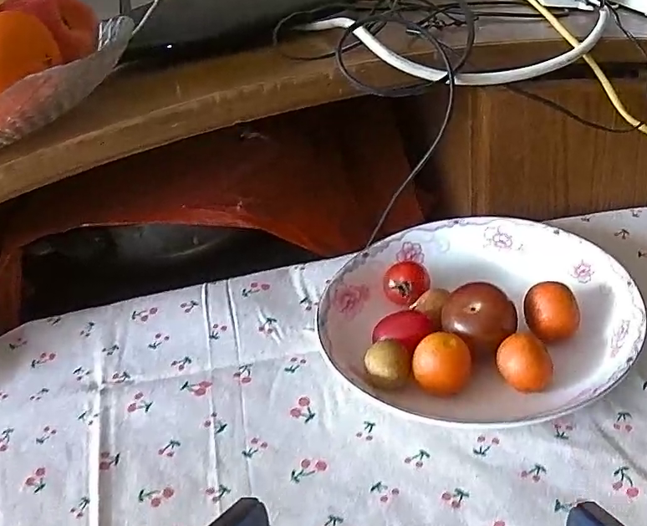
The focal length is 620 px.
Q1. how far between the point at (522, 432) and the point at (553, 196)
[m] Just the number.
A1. 0.20

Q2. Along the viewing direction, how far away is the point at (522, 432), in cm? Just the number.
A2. 27

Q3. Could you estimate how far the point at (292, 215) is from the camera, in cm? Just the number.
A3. 43

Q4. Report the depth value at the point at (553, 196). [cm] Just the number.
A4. 41

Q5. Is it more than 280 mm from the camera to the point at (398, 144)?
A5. yes

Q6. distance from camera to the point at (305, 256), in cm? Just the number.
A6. 44

